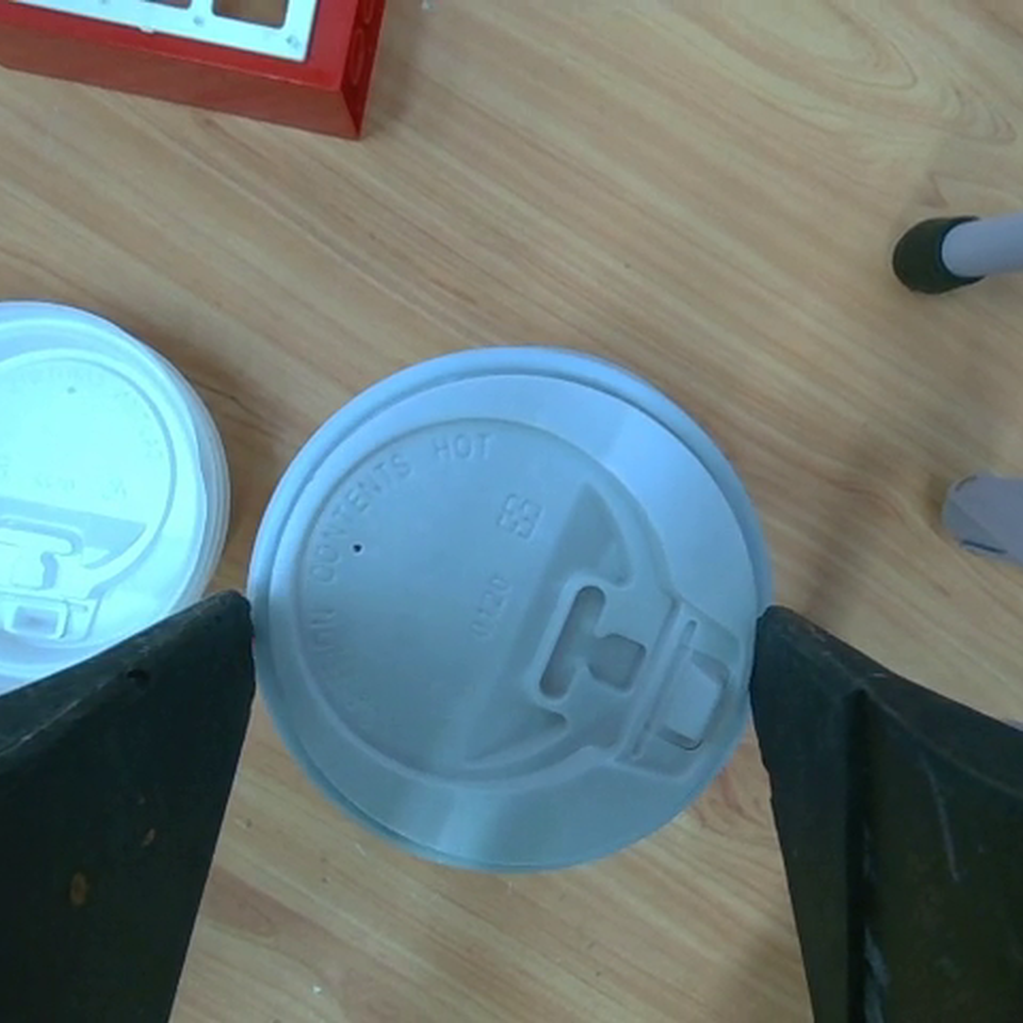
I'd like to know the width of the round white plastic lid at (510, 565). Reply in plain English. The span of the round white plastic lid at (510, 565) from edge to edge is 3.1 in.
